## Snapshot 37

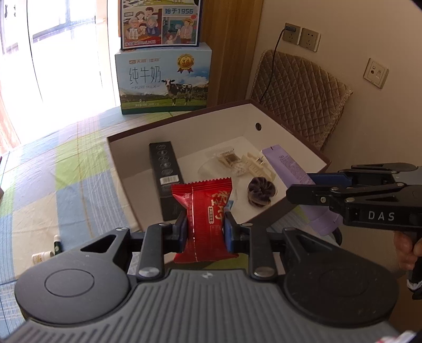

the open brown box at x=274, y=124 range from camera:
0.426 m
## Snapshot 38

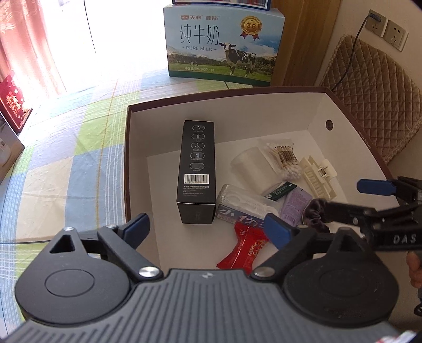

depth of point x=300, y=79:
0.733 m
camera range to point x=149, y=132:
0.296 m
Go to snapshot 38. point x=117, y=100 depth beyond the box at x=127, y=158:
0.239 m
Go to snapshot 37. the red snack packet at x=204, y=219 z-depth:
0.141 m
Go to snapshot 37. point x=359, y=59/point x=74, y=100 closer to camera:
Point x=359, y=59
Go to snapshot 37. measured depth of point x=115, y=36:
1.175 m
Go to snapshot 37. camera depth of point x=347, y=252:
0.061 m
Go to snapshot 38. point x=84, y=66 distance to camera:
1.192 m
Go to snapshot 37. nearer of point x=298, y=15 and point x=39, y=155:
Point x=39, y=155
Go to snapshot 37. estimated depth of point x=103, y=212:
0.344 m
